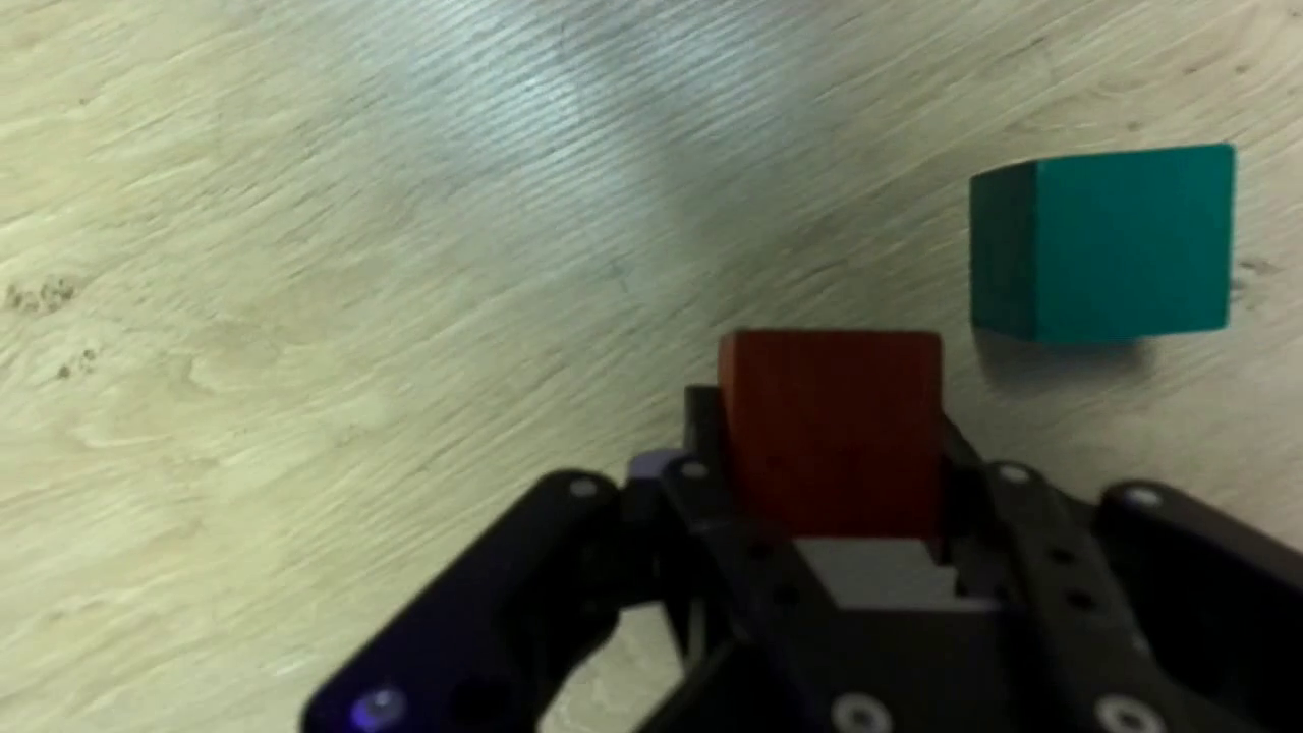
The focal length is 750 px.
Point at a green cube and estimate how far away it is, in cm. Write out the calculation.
Position in the image: (1101, 227)
Endpoints: (1097, 155), (1111, 340)
Size in the image = √((1111 − 1097)² + (340 − 155)²) = 186 px
Real size ≈ 4.9 cm
Depth = focal length × real size ÷ size in the image = 750 × 4.9 ÷ 186 = 19.8 cm
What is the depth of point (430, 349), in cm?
26.0
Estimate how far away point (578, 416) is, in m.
0.261
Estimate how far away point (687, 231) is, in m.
0.249
